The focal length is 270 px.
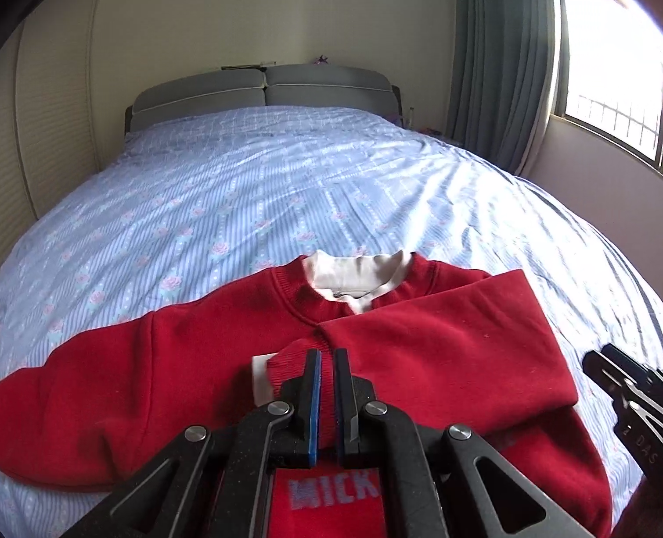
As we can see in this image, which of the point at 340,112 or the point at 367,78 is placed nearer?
the point at 340,112

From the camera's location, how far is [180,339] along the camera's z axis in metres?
0.182

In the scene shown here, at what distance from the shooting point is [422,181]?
0.520 m

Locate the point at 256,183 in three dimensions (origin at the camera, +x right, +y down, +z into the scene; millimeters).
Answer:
(-133, -155, 456)

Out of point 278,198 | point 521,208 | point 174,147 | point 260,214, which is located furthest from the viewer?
point 174,147

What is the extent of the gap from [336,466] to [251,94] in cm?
178.5

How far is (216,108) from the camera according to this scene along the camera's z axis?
1291 millimetres

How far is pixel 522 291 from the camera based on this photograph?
0.730ft

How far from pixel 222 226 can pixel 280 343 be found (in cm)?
20.1

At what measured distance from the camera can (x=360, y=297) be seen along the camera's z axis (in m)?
0.240

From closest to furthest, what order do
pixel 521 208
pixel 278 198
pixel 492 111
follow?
pixel 278 198 < pixel 521 208 < pixel 492 111

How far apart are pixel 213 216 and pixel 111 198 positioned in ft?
1.175

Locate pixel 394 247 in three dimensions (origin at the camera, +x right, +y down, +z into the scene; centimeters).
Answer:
(7.3, -2.6, 30.9)

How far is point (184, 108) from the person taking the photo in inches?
48.56

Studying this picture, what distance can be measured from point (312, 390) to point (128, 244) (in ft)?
1.164

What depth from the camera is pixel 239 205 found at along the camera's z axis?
0.377m

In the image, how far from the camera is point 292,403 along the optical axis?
8.1cm

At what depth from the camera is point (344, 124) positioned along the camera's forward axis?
1151 millimetres

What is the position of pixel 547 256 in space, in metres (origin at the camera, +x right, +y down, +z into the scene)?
(0.362, -0.029, 0.346)

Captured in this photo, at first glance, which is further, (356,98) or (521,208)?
(356,98)

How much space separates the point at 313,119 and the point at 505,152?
4.192ft

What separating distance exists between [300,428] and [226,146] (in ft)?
2.898

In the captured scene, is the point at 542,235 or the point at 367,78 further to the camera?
the point at 367,78
